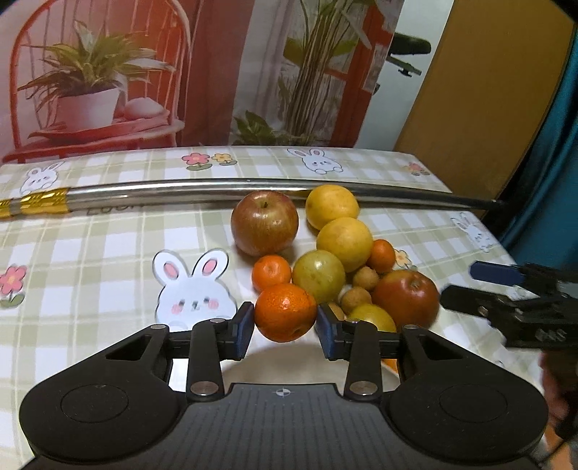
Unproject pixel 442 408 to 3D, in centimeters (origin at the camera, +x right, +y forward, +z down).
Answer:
(3.7, 4.6, 3.8)

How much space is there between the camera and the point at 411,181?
0.481 metres

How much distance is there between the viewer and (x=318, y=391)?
0.199 feet

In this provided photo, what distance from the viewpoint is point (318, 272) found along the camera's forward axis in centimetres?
22.1

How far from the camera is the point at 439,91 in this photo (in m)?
0.487

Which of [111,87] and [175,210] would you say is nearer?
[175,210]

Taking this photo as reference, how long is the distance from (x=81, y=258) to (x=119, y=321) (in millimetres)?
87

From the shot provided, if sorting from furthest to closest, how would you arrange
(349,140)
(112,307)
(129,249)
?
(349,140) > (129,249) > (112,307)

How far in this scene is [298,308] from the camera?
143 millimetres

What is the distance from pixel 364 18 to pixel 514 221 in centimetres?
66.2

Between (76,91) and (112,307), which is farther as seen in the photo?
(76,91)

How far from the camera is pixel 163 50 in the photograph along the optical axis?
0.387 metres

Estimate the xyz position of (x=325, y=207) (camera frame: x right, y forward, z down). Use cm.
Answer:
(4.3, 28.4, -3.9)

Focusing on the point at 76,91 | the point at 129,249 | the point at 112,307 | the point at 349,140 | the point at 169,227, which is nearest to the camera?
the point at 112,307

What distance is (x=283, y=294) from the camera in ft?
0.478

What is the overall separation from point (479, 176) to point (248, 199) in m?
0.605

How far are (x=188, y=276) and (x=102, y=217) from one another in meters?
0.133

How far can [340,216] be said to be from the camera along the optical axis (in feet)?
0.935

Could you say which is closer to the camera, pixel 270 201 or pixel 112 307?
pixel 112 307

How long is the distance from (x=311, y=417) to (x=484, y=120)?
2.290ft

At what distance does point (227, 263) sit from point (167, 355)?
0.172m

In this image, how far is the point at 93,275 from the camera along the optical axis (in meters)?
0.206

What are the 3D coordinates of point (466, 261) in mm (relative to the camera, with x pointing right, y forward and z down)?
(280, 349, 26)
